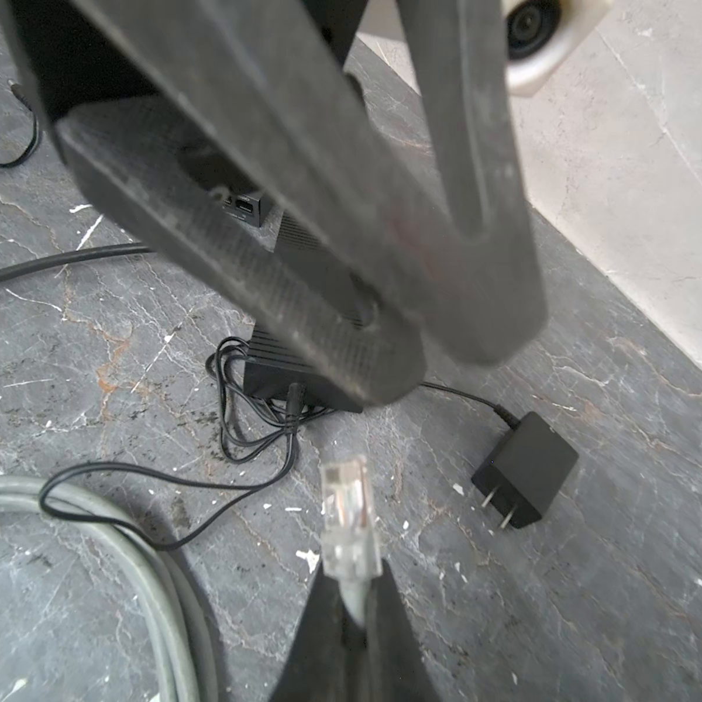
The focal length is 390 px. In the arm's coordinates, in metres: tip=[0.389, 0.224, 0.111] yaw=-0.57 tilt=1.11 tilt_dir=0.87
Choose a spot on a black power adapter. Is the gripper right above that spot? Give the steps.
Black power adapter: pixel (526, 480)
Where the gripper would land: (354, 576)
Offset right in the image ≈ 0.113 m
Offset up in the image ≈ 0.056 m
Image right, in the arm's axes = (cos(yaw), sin(yaw)) = (cos(-0.57), sin(-0.57)) = (0.842, -0.540)
Image up, in the arm's axes = (-sin(yaw), cos(yaw)) = (0.540, 0.842)
Move = offset right * image right + offset up * image up = 0.113 * (0.842, -0.540) + 0.056 * (0.540, 0.842) = (0.125, -0.014) m
Target = tip + move = (0.389, 0.224) + (0.125, -0.014) = (0.514, 0.210) m
Length of the move = sqrt(0.125^2 + (-0.014)^2) = 0.126 m
Lined up (within 0.02 m)? 0.126 >= 0.02, so no
